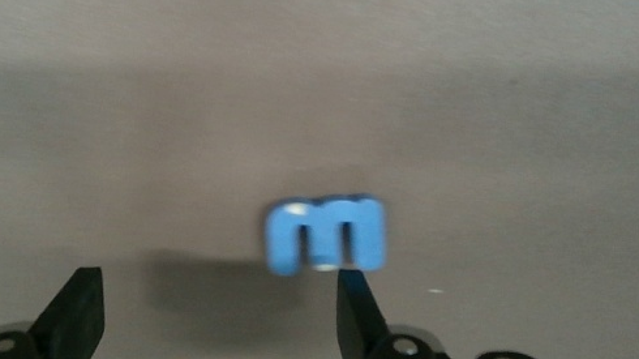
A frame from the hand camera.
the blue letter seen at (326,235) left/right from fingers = Right by 0.03 m.
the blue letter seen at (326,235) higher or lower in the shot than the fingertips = Higher.
